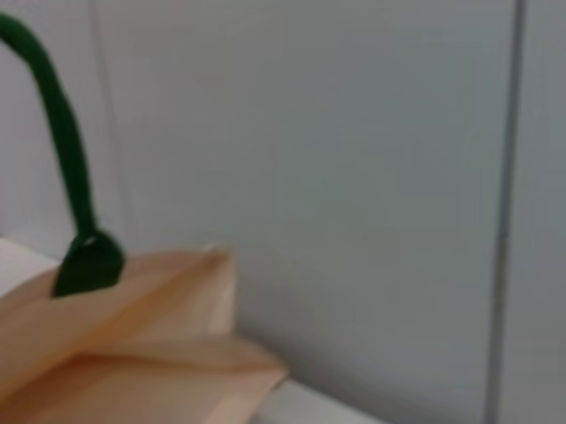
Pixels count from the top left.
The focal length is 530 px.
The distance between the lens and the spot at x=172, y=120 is 19.3 inches.
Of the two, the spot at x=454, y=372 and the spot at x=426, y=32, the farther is the spot at x=454, y=372.
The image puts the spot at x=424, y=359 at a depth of 15.8 inches.
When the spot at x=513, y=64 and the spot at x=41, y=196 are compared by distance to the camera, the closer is the spot at x=513, y=64.
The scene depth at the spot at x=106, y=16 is 19.8 inches.
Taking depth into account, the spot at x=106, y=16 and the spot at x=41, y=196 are 11.9 inches apart.
